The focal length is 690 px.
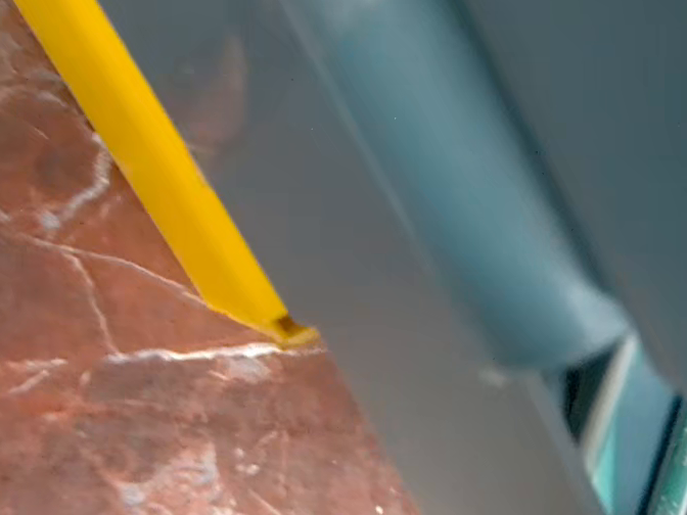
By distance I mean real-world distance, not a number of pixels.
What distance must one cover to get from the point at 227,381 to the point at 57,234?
0.179ft

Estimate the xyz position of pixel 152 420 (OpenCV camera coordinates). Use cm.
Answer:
(-4.7, 3.9, 18.2)

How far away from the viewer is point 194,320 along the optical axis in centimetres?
18.6

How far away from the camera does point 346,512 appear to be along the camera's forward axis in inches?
7.77

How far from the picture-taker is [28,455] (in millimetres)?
173

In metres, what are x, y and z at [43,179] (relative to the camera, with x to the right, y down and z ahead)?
(-0.072, -0.018, 0.176)

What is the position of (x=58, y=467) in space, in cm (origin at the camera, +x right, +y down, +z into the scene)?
(-6.7, 4.7, 17.5)

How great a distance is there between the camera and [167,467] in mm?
183

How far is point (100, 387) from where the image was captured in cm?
17.8

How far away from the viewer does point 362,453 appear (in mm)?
199

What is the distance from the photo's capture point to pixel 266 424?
0.627 ft

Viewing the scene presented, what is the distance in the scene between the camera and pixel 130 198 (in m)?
0.18

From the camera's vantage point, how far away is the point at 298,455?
19.4cm
